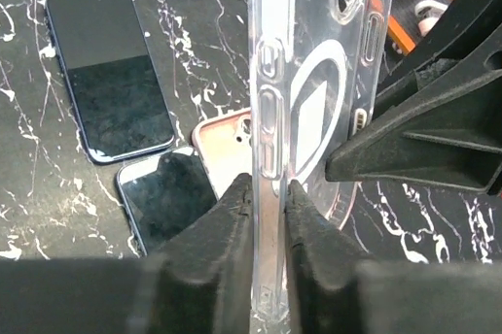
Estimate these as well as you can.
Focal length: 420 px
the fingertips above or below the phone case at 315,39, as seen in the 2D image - below
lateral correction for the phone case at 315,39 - right
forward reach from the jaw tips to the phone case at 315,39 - 0.026 metres
